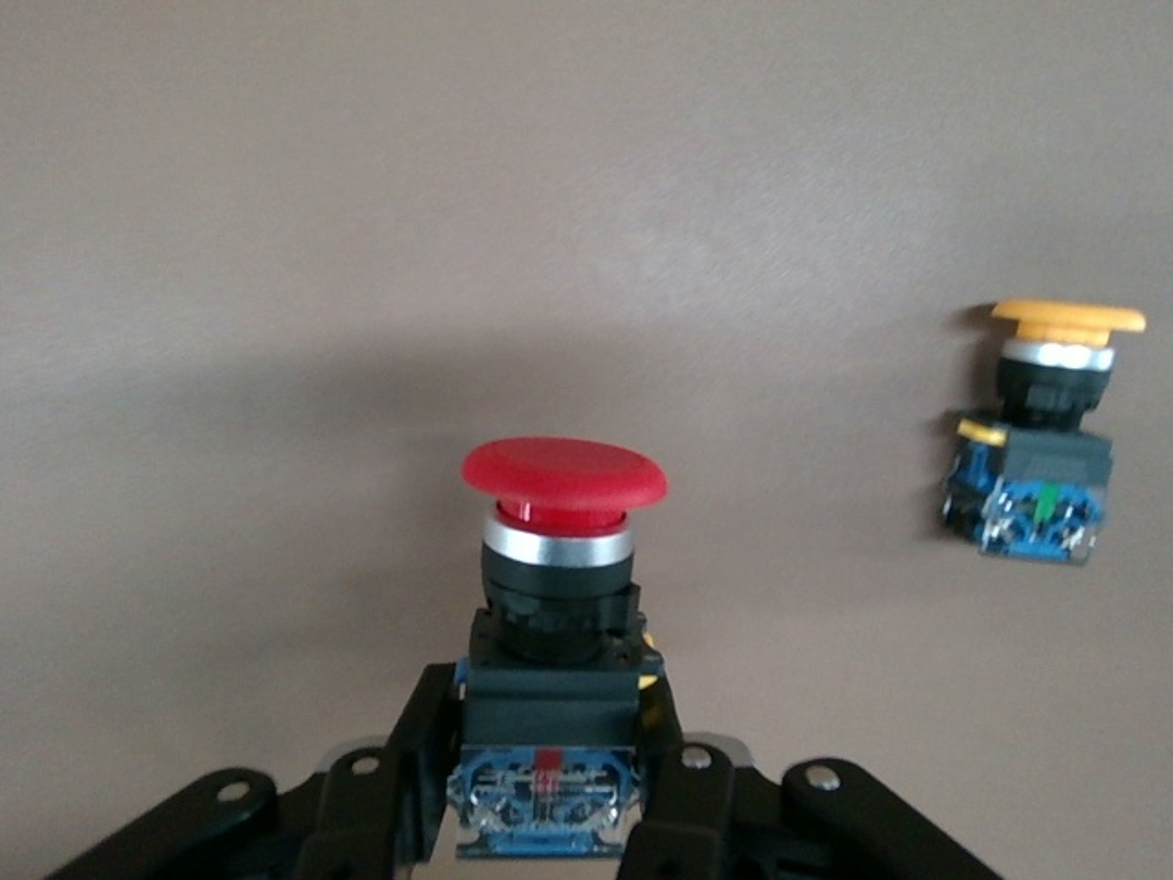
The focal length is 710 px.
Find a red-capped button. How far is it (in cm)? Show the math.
Pixel: (572, 486)
Edges: (465, 479), (664, 494)
Apparent span = √((664 − 465)² + (494 − 479)²) = 200 px
Real span ≈ 3.7 cm
Depth = focal length × real span ÷ apparent span = 710 × 3.7 ÷ 200 = 13.1 cm
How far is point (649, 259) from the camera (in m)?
0.226
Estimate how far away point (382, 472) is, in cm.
23.9
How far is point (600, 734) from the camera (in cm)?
13.0
